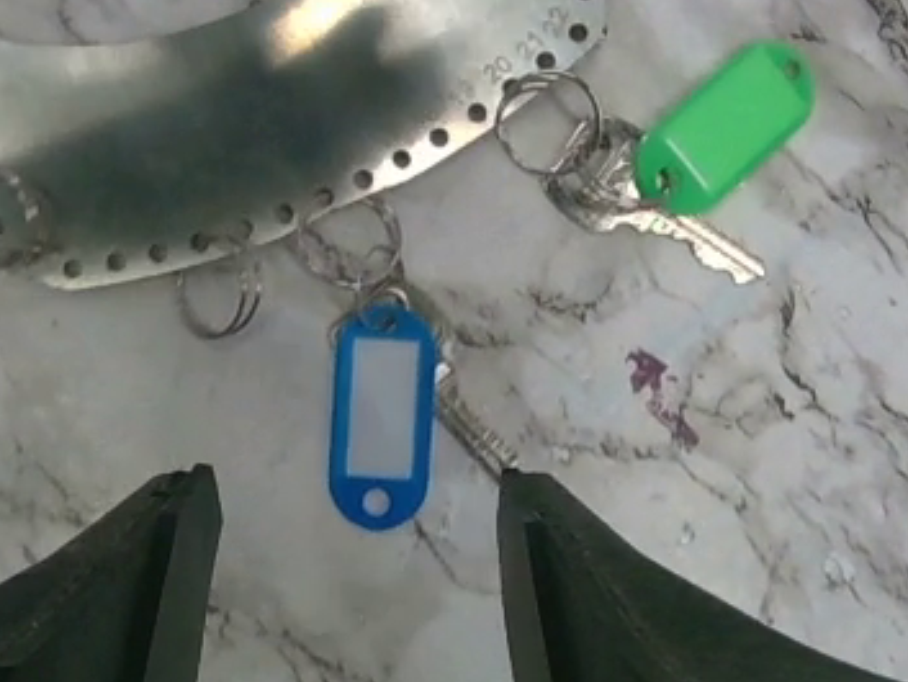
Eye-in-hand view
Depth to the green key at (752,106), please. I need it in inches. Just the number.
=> 8.8
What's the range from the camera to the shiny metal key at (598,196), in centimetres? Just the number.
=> 22.8
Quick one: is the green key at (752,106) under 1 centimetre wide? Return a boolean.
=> false
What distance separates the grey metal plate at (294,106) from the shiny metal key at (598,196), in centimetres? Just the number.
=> 7.1
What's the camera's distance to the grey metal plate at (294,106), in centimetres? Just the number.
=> 22.6
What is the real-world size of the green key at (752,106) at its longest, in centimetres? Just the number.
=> 4.8
